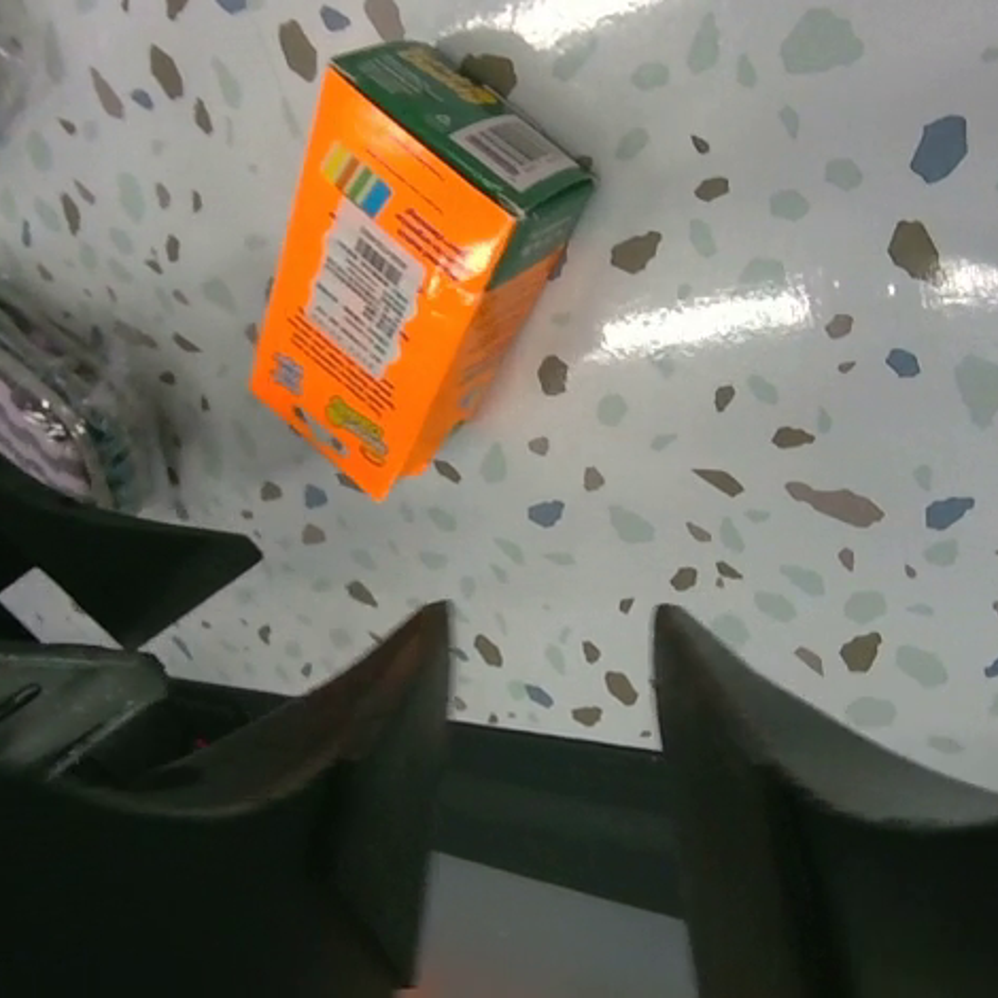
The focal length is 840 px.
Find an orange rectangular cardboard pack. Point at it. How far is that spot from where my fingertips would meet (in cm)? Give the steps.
Where the fingertips would meet: pixel (550, 623), depth ≈ 14.9 cm
Orange rectangular cardboard pack: pixel (440, 207), depth ≈ 22.7 cm
Ahead = object depth - fingertip depth = 22.7 - 14.9 = 7.8 cm
Right of the fingertips ≈ -3.1 cm
Down from the fingertips ≈ -10.4 cm
Distance = √(ahead² + right² + down²) = √(7.8² + (-3.1)² + (-10.4)²) = 13.4 cm
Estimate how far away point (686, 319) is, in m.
0.263
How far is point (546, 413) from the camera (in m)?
0.310
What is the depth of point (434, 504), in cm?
36.7
